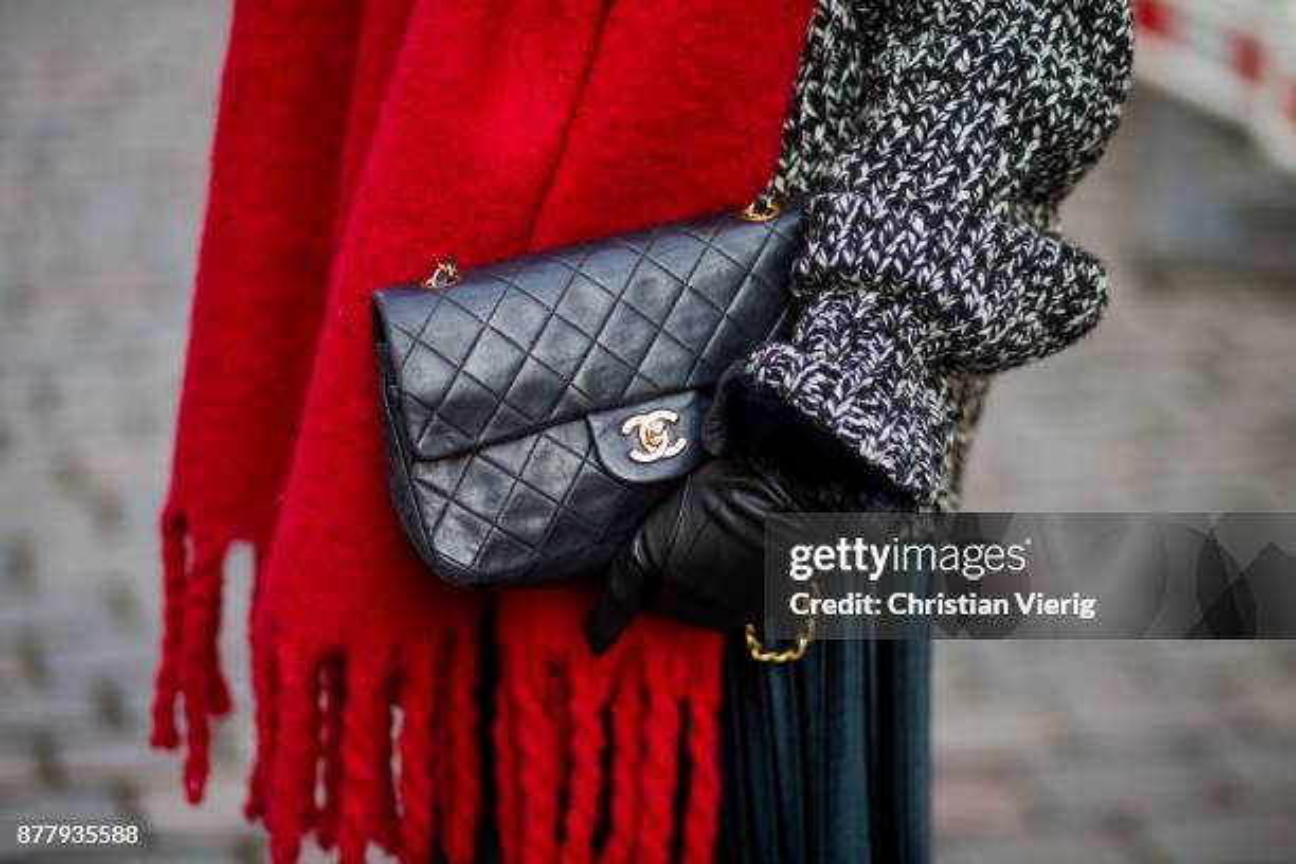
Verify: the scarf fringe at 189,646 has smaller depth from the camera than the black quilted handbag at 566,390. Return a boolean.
false
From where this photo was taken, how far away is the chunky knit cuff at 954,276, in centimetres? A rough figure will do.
125 cm, roughly.
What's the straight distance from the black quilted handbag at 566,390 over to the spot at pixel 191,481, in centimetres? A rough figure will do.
Around 33 cm, point to point.
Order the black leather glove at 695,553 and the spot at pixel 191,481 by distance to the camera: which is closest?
Pretty sure it's the black leather glove at 695,553.
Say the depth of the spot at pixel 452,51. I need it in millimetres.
Roughly 1295 mm.
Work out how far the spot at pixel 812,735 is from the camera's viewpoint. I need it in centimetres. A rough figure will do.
It's about 137 cm away.
